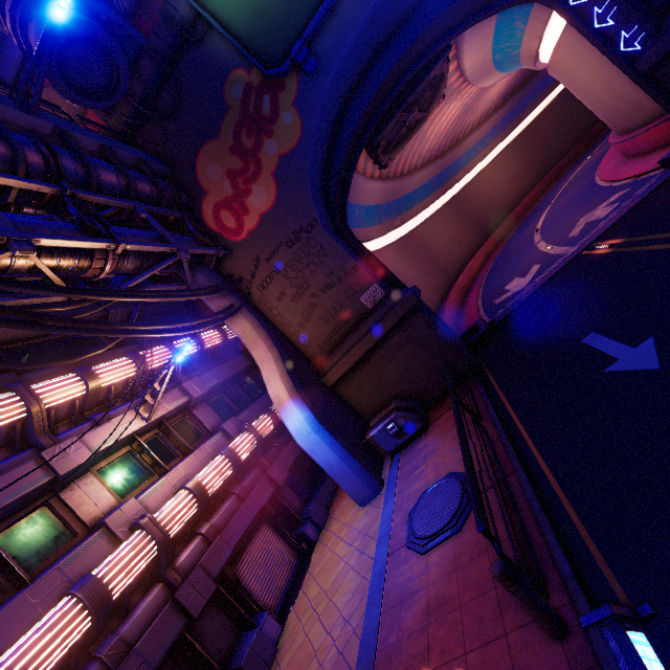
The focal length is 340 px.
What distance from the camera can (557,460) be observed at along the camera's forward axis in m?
6.51

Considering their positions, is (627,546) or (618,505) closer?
(627,546)

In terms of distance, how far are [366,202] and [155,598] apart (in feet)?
76.3

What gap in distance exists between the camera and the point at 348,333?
14359 millimetres

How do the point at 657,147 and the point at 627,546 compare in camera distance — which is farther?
the point at 657,147

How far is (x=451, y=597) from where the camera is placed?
18.7 ft

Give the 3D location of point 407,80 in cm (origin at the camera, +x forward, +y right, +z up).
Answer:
(1616, 351, 1229)

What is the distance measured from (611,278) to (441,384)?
648 centimetres

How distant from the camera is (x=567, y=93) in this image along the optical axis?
4419 cm

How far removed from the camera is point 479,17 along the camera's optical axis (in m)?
14.9

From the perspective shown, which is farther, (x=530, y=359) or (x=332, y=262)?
(x=332, y=262)

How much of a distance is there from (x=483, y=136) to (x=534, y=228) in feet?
66.3

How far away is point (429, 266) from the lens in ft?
97.6

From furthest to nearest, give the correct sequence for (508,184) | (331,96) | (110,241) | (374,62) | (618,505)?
1. (508,184)
2. (374,62)
3. (331,96)
4. (110,241)
5. (618,505)

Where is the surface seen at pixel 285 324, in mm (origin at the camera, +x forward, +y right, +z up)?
(15000, -2227, 492)

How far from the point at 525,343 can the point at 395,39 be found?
44.3 feet

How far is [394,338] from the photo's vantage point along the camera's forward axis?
44.2 ft

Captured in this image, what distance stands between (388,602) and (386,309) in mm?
9282

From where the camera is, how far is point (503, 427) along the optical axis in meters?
8.52

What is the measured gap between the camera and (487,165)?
139 ft

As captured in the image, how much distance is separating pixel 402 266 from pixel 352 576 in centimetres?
2122

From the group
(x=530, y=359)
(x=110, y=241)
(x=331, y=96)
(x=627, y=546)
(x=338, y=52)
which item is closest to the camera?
(x=627, y=546)

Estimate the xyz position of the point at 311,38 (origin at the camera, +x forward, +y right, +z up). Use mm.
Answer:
(12055, -848, 10680)
